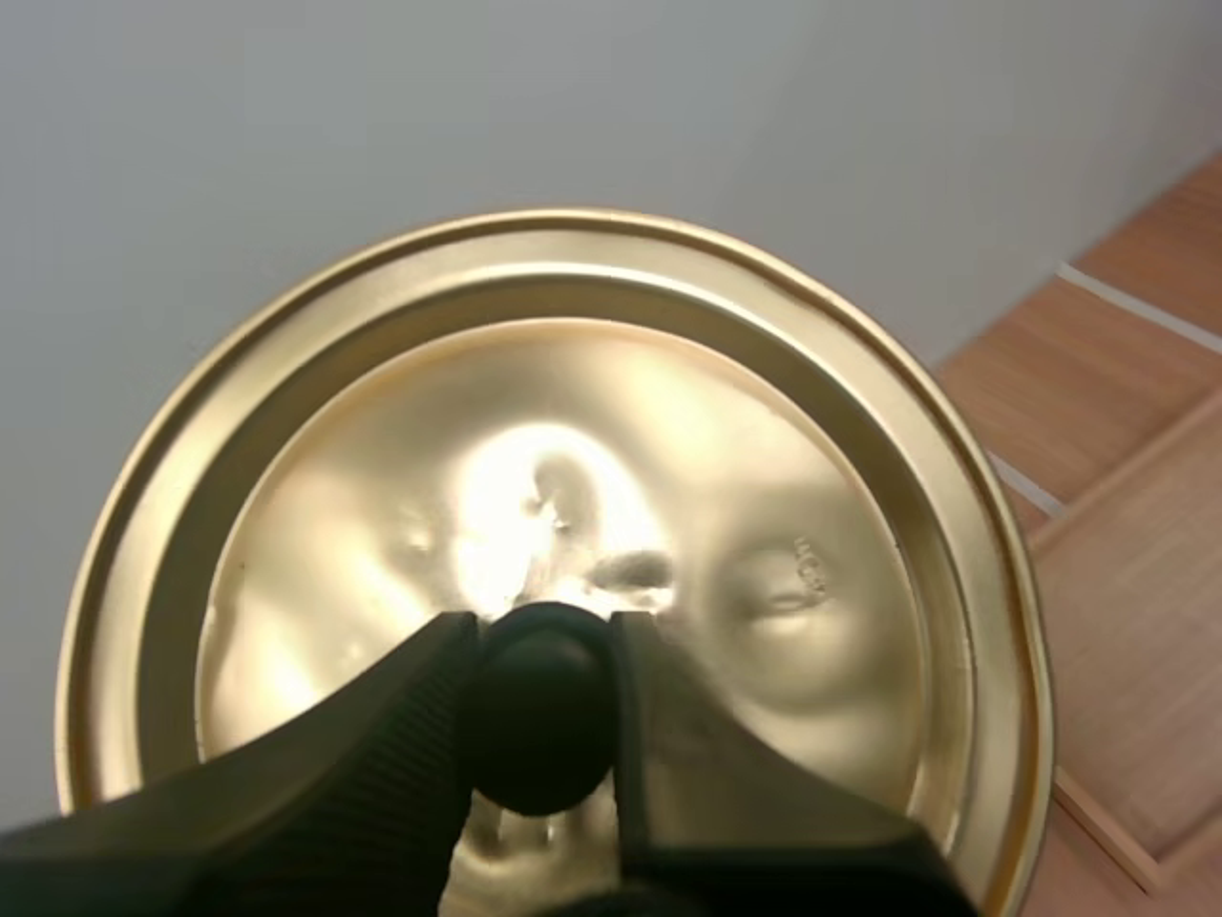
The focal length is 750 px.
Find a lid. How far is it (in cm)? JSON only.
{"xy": [600, 411], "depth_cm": 14.6}
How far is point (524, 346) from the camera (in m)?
0.148
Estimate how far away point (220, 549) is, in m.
0.144
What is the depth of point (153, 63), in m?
0.222
